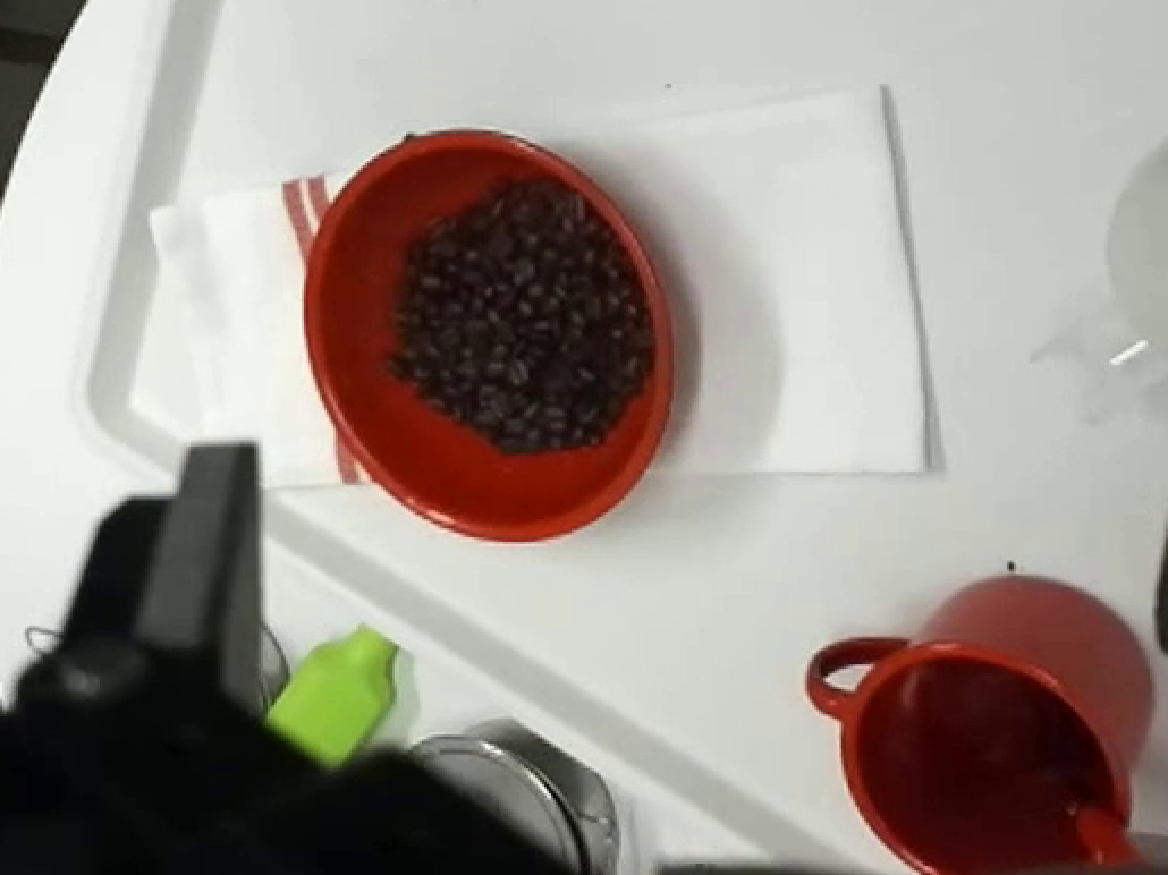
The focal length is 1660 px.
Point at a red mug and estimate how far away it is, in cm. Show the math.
Pixel: (1039, 667)
Opposite edges: (842, 746), (1151, 709)
Span in pixels = √((1151 − 842)² + (746 − 709)²) = 311 px
Physical span ≈ 10.3 cm
Distance = focal length × physical span ÷ span in pixels = 1660 × 10.3 ÷ 311 = 55.0 cm
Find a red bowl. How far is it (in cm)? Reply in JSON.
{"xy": [506, 497], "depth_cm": 66.7}
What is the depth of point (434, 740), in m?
0.739
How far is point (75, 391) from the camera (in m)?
0.824
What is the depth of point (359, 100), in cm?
71.5
